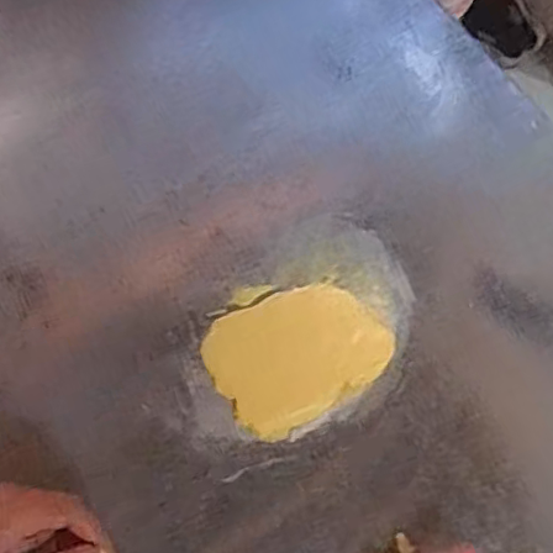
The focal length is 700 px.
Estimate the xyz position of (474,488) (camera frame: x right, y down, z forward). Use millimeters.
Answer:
(151, 161, 549)

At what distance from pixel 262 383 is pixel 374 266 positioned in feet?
0.465

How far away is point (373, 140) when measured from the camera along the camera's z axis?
0.649 m

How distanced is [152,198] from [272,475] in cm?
25.3

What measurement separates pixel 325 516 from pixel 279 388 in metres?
0.100

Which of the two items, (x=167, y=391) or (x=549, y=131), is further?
(x=549, y=131)

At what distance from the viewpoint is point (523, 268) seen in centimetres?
62.5

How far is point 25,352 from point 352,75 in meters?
0.401

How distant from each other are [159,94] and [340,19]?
0.208 m

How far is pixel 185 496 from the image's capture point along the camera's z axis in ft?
1.720

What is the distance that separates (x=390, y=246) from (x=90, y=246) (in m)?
0.257

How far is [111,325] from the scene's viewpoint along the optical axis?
55.7cm

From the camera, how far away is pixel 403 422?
55.7 centimetres

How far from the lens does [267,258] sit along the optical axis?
1.955 feet

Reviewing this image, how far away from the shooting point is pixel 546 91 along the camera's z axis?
192.8cm

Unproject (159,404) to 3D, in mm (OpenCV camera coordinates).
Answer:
(-91, 99, 542)

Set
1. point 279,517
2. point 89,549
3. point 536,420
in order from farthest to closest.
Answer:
point 536,420, point 279,517, point 89,549

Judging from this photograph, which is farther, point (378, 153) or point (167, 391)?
point (378, 153)

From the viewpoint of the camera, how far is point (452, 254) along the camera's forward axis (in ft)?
2.034

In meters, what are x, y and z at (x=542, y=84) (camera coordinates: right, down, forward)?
(0.731, -0.529, 1.949)

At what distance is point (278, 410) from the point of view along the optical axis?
0.549 metres

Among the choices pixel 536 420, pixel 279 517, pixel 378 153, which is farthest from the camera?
pixel 378 153

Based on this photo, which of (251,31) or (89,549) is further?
(251,31)
